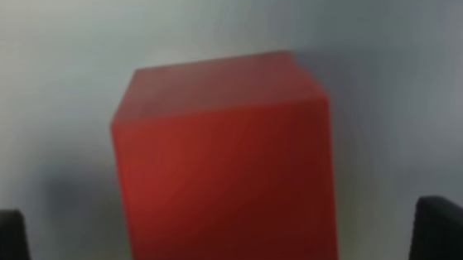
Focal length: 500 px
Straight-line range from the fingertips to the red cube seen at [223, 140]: 0.03 m.
